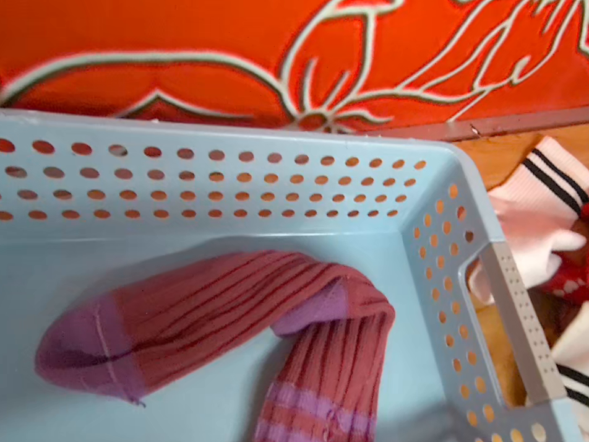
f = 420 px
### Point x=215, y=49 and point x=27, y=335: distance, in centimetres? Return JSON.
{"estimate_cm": 18.3}

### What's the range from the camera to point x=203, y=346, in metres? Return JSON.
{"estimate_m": 0.216}

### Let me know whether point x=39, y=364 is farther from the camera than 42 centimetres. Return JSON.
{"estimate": false}

